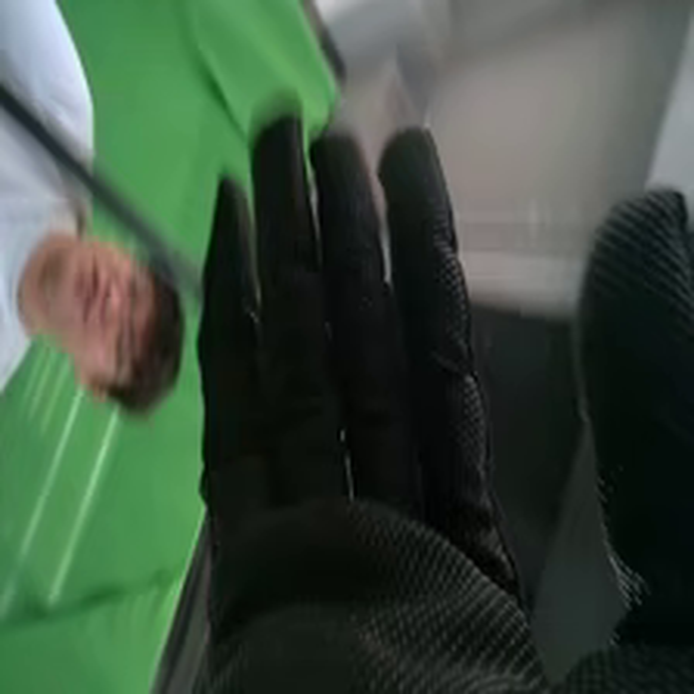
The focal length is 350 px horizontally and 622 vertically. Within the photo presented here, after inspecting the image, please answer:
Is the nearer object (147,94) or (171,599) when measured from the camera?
(147,94)

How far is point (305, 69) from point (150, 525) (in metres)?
1.068

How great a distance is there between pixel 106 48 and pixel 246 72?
37.3 centimetres

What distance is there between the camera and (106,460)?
113.4 cm

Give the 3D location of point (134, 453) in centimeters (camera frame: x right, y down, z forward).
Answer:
(-73.1, 21.0, 118.1)

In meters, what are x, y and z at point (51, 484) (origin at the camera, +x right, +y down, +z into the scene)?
(-0.906, 0.240, 1.052)

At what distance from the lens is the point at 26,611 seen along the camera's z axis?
1.037 metres

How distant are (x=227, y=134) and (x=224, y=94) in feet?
0.225

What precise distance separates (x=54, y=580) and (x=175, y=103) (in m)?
0.903

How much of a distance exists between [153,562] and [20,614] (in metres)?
0.343

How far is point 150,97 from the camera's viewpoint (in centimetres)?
97.8

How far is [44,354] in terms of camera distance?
1.020 meters

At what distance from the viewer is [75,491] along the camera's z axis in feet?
3.576

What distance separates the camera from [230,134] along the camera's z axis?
112.4 cm

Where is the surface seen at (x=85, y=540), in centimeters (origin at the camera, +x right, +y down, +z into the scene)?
(-84.8, 35.4, 111.0)

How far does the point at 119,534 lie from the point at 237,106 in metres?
0.888

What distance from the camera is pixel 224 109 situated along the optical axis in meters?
1.109

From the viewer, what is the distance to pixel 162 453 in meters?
1.231

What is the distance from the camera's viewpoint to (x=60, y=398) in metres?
1.051
